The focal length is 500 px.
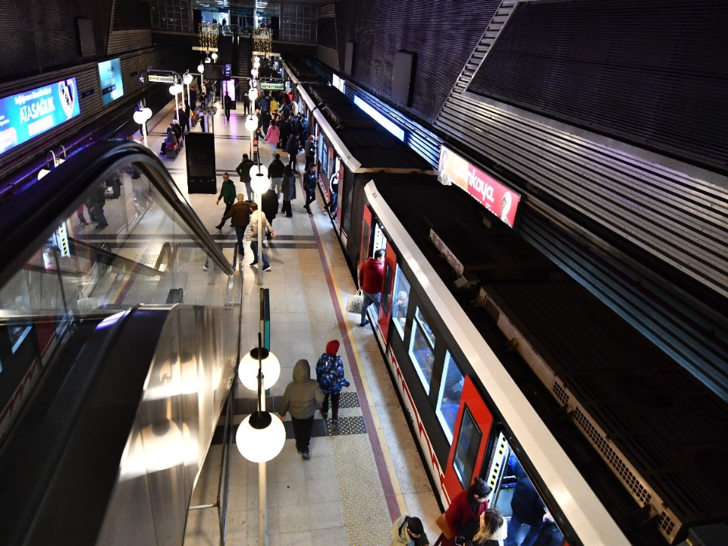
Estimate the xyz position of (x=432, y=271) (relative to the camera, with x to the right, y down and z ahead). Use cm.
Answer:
(71, -1, 521)

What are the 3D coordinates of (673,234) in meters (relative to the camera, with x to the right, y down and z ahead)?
(2.62, -0.32, 4.27)

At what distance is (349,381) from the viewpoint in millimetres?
7039

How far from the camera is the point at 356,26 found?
19.1m

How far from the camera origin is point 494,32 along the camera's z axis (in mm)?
7879

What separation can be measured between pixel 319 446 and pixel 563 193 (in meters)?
4.09

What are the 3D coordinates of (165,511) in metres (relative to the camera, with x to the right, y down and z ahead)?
(-1.00, 1.20, 2.53)

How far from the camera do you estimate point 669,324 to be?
13.9 ft

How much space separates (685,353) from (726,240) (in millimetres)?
941

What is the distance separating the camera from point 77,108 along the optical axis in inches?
653

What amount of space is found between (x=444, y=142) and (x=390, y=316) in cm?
368

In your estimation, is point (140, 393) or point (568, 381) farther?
point (568, 381)

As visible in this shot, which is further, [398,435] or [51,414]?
[398,435]

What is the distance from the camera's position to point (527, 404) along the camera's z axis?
330cm

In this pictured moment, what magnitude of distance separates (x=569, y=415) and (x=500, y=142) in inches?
205

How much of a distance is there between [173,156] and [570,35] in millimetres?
14723

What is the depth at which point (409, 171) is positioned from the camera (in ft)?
30.2

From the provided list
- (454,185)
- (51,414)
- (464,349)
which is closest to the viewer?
(51,414)

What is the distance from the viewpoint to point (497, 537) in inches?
140

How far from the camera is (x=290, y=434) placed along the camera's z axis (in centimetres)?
612

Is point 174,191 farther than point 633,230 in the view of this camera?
No

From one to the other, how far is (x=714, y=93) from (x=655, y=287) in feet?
5.33

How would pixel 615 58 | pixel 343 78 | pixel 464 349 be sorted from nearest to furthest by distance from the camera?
1. pixel 464 349
2. pixel 615 58
3. pixel 343 78
